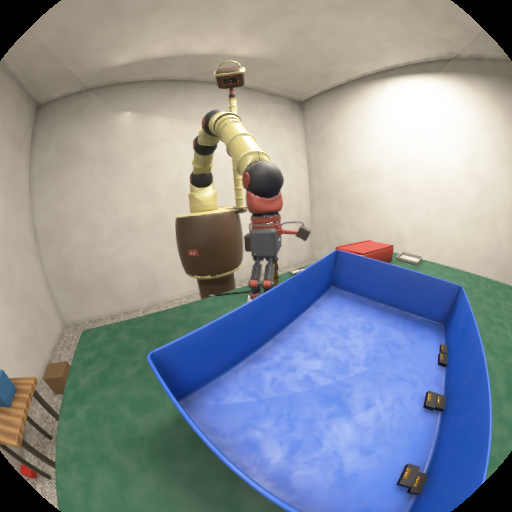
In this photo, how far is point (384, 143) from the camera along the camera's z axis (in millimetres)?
1631

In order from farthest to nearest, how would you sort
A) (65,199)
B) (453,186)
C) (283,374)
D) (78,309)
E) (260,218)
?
(78,309)
(65,199)
(453,186)
(260,218)
(283,374)

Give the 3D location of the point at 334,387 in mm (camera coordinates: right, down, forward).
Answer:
(134, 224, 259)

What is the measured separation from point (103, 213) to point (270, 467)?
2.233 m

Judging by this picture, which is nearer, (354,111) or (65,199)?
(65,199)

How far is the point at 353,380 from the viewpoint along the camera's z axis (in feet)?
0.868

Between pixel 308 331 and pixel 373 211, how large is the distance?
2226 millimetres

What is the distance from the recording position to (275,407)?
0.770 ft

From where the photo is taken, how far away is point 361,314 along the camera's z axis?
1.448 feet

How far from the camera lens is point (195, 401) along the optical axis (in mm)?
239

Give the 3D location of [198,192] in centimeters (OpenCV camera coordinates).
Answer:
(-29.8, -32.9, 94.0)

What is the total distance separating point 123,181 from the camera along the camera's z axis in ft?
5.179

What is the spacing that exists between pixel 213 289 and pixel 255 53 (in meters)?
2.313

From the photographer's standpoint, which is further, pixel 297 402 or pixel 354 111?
pixel 354 111

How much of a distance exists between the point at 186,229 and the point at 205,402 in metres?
0.802

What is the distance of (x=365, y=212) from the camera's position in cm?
214.5

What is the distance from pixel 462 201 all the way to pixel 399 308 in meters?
1.839

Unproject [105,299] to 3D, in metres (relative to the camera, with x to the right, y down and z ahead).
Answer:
(-1.701, 0.492, 1.694)

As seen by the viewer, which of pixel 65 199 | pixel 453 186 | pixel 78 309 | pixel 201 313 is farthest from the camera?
pixel 78 309

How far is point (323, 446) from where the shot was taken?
0.162 m

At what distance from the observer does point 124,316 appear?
1.759 metres

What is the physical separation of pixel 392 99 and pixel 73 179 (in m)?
3.577

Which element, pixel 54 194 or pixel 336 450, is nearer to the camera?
pixel 336 450
